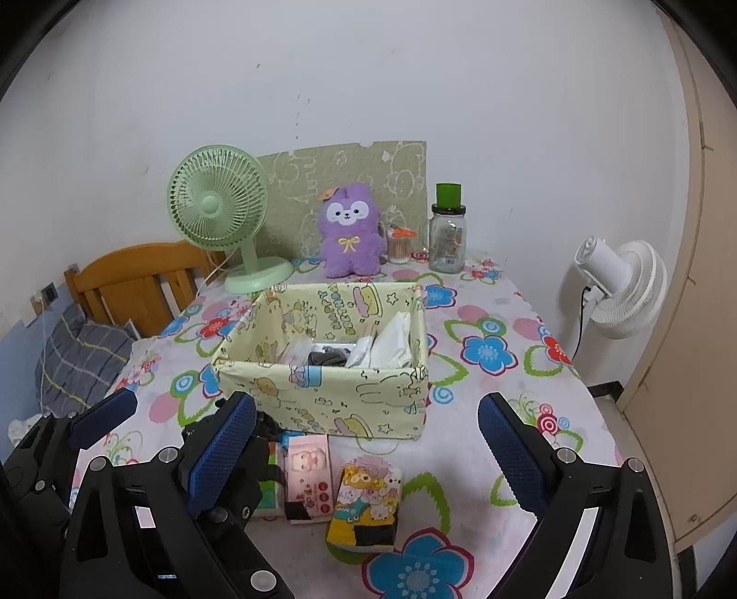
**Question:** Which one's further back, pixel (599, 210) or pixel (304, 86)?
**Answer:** Pixel (599, 210).

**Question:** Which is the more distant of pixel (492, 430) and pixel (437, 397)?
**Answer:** Pixel (437, 397).

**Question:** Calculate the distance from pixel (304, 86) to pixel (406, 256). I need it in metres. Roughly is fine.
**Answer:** 0.50m.

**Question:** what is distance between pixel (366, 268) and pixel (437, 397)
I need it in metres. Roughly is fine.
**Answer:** 0.35m.

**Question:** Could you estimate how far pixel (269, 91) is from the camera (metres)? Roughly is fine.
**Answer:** 0.50m.

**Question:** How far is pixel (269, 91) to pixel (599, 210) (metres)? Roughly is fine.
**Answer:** 0.97m.

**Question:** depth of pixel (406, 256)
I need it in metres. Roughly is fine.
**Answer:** 0.65m.

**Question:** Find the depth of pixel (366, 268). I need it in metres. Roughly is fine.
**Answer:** 0.60m.

